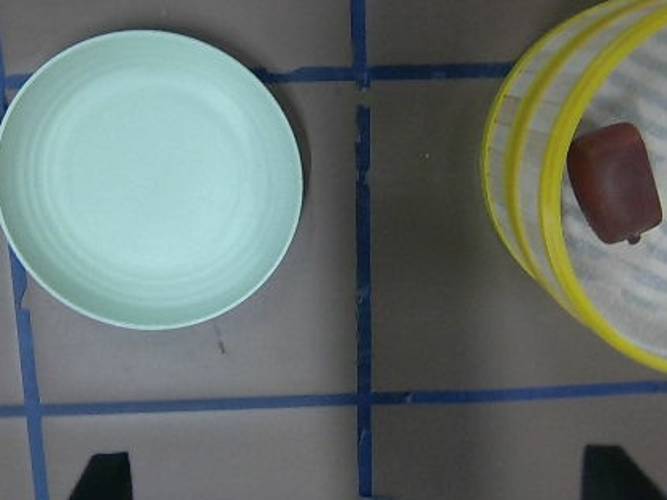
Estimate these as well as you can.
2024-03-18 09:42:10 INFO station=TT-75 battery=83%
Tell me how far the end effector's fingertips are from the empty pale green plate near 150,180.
0.364 m from the fingertips.
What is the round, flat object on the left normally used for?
It is normally used for serving or holding food.
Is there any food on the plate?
No, it's empty.
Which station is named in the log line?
TT-75
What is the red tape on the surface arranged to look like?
The tape is blue, arranged in a grid.
